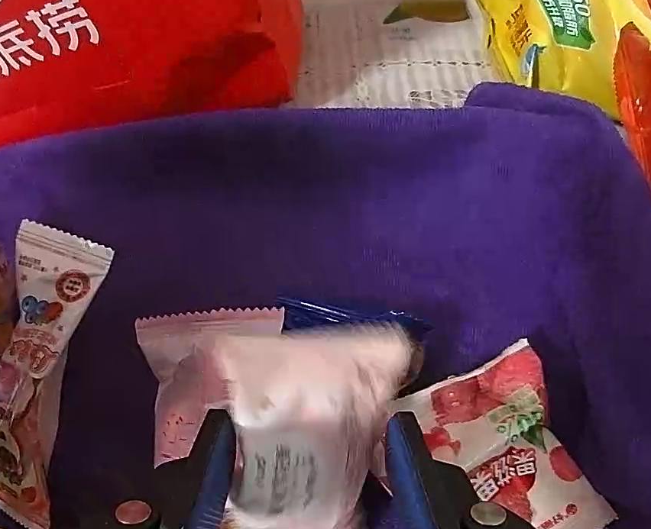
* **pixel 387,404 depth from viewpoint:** 12.5 centimeters
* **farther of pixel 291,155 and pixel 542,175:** pixel 291,155
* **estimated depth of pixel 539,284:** 15.6 centimeters
